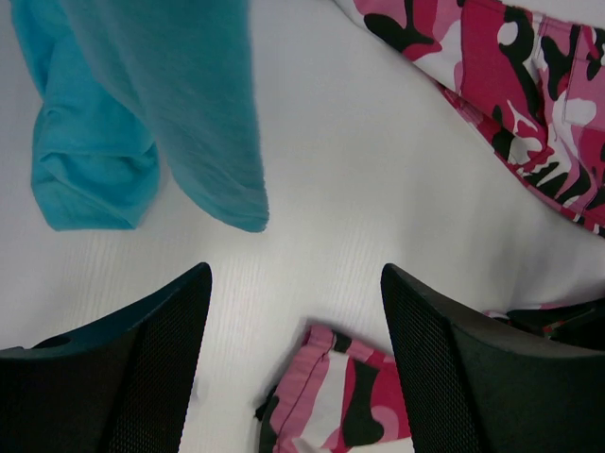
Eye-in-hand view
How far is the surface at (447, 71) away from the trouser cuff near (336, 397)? Around 341 mm
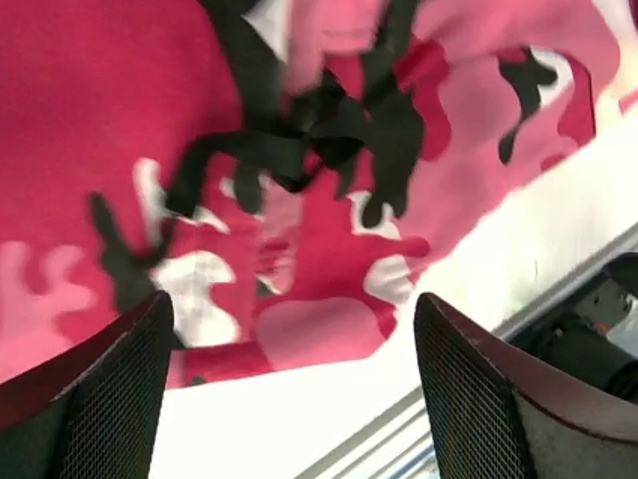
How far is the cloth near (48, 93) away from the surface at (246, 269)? Around 109 mm
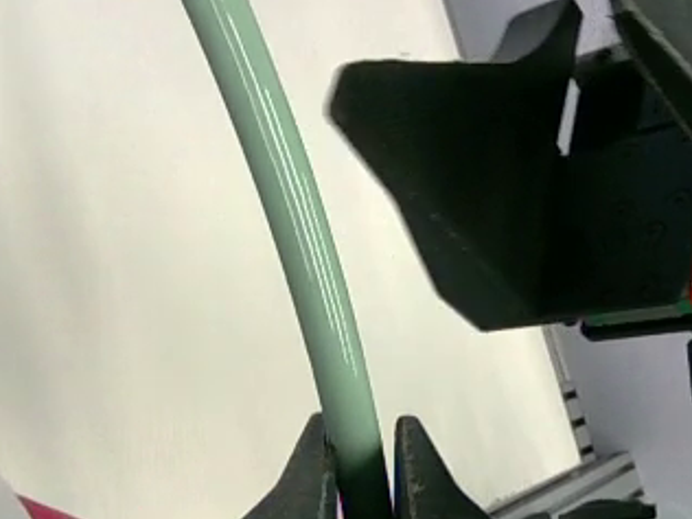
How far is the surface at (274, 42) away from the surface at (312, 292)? Around 594 mm
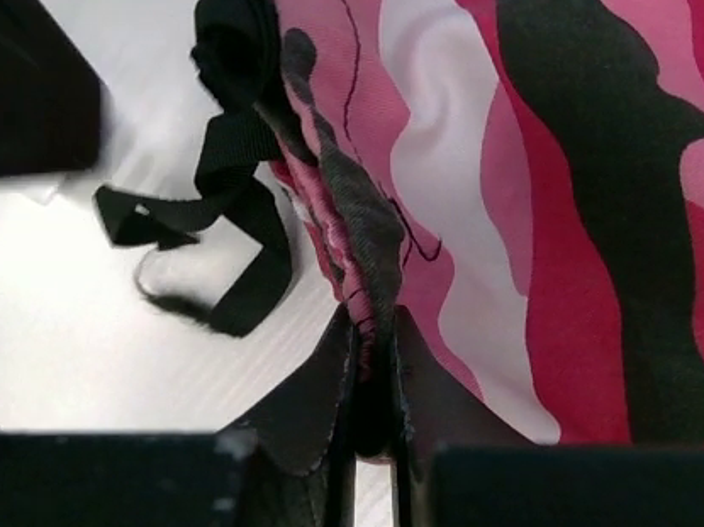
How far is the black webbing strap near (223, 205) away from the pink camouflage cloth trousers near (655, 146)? Around 117 mm
